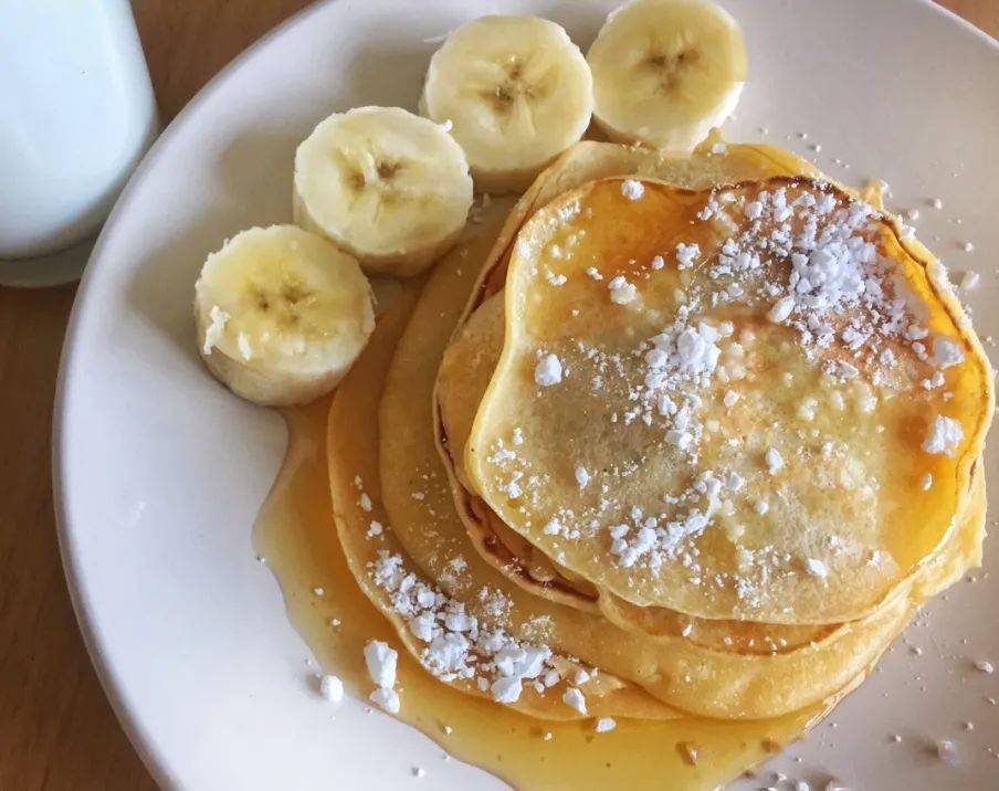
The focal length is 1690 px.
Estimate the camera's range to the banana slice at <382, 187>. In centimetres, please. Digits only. 30.8
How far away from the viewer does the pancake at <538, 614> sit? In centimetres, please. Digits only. 30.7
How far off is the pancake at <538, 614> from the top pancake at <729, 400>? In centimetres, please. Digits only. 5.3
